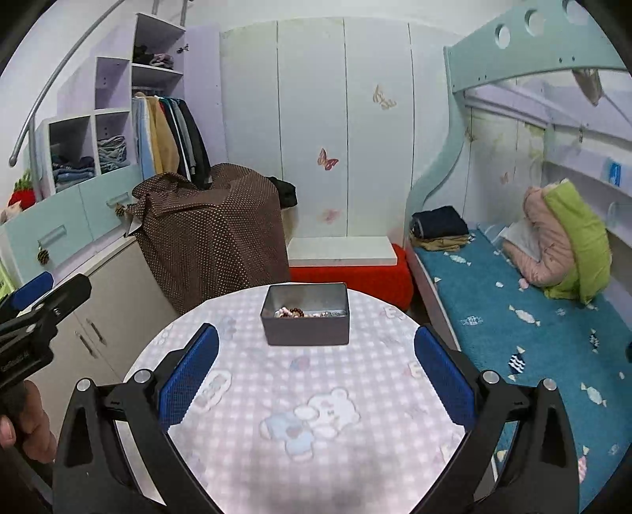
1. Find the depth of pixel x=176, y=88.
1085 millimeters
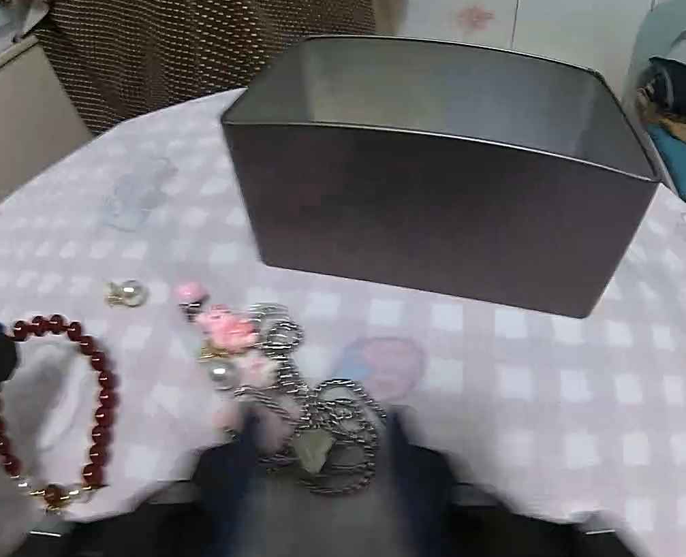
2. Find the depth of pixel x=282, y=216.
152 millimeters
